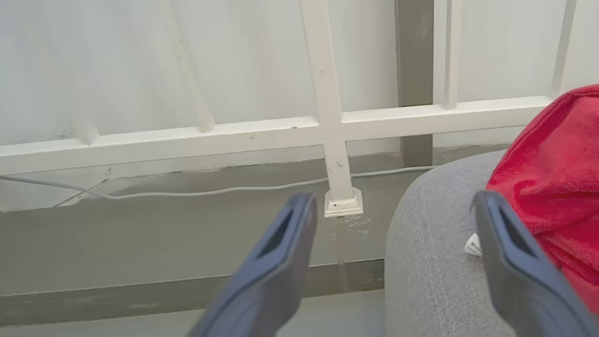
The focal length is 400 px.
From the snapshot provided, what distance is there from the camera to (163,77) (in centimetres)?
93.7

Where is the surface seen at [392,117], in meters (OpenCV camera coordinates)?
(0.155, -0.087, 0.659)

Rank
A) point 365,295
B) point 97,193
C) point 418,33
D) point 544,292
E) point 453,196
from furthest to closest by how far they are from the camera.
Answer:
point 97,193
point 418,33
point 365,295
point 453,196
point 544,292

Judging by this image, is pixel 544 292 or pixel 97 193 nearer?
pixel 544 292

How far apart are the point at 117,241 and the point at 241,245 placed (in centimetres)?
24.5

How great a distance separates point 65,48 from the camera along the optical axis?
3.007 feet

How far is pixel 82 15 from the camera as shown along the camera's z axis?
0.881 m

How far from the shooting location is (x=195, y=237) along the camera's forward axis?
2.560 feet

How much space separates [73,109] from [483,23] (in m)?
0.784

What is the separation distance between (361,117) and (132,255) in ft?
1.546

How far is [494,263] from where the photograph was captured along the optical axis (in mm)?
82

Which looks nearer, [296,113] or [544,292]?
[544,292]

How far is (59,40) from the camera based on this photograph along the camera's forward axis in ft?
2.989

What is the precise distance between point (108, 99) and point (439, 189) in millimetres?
842

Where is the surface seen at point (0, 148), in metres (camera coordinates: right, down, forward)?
(-0.507, -0.033, 0.779)

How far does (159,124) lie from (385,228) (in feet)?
1.947

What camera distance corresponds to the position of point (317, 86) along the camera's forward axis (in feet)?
2.093

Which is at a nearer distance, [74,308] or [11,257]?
[74,308]

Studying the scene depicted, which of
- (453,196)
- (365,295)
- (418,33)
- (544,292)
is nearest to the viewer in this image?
(544,292)

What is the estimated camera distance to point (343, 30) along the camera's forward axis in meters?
0.856

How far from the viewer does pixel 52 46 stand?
2.169ft

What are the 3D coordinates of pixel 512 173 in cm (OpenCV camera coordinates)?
(14.2, 0.3, 24.8)

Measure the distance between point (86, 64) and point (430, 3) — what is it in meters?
0.726
